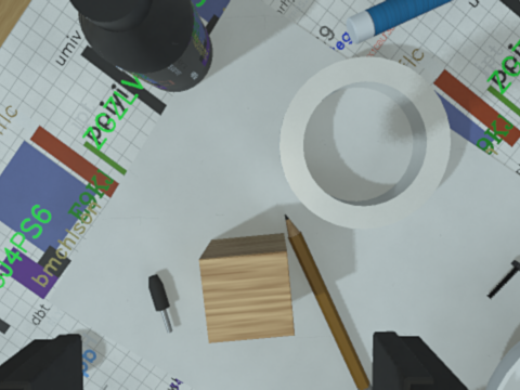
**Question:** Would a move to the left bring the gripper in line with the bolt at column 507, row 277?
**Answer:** No

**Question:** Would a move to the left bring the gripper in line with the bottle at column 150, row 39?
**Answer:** Yes

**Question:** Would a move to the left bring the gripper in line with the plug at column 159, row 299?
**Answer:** Yes

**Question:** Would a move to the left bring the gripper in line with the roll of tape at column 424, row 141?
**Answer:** No

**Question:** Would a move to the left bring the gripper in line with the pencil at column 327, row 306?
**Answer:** No

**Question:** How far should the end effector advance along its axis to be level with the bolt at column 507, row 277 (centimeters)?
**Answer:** About 14.7 centimeters

